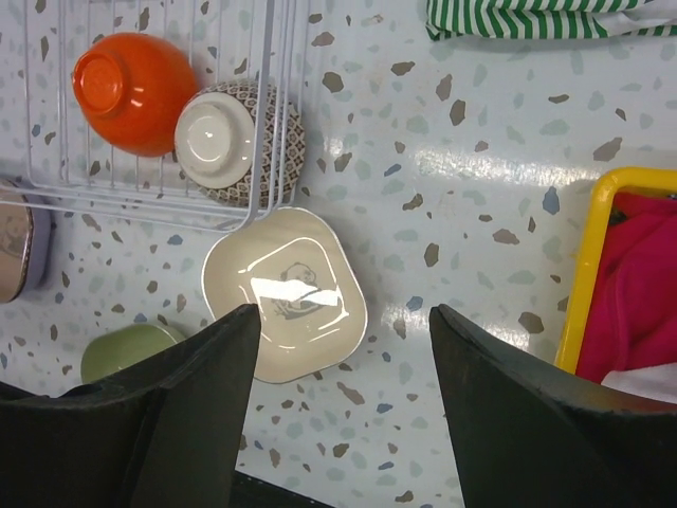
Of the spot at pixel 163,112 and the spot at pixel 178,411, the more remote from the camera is the spot at pixel 163,112.
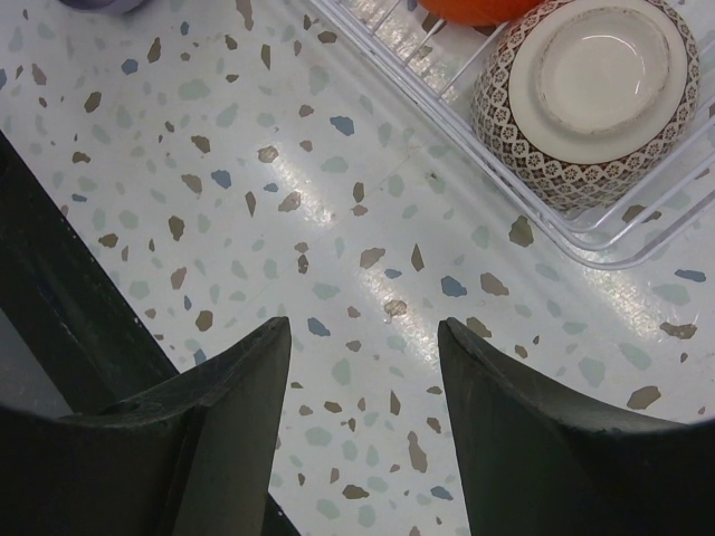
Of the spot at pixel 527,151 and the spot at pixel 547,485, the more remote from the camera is the spot at pixel 527,151.
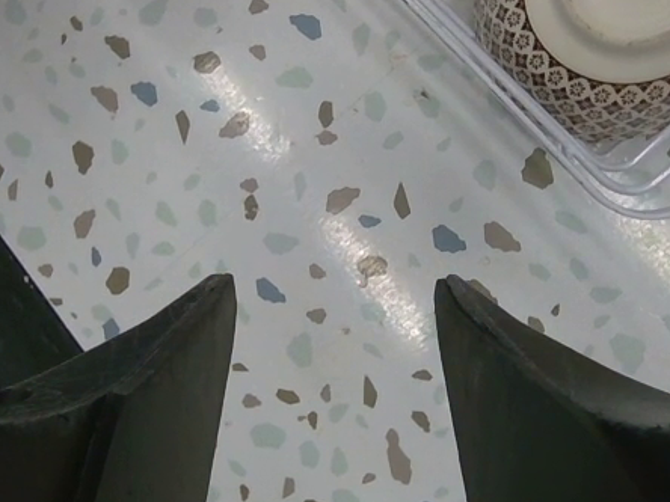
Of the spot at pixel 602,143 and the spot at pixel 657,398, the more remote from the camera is the spot at pixel 602,143.
